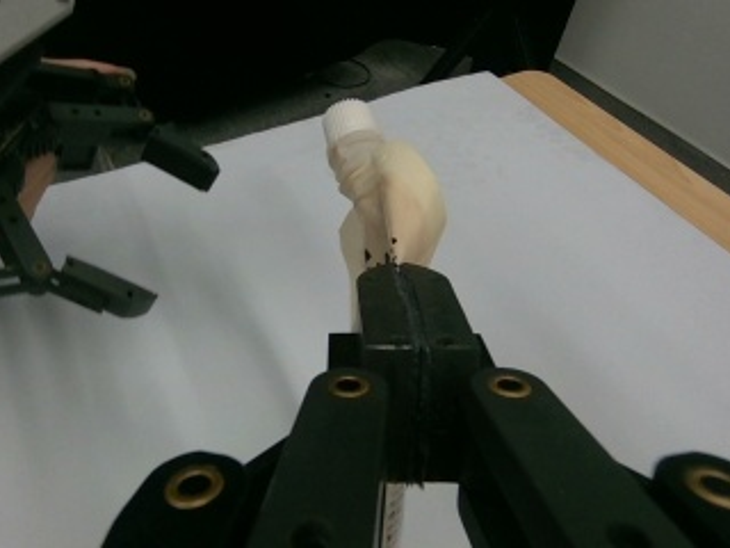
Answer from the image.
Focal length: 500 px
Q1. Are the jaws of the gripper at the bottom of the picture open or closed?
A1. Closed, pinching something

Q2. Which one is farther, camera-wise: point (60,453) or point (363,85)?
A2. Probably point (363,85).

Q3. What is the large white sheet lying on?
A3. A wooden table

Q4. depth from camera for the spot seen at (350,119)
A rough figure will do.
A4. About 140 millimetres.

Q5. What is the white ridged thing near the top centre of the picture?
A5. It is a white ridged cap on the end of a cream-coloured object.

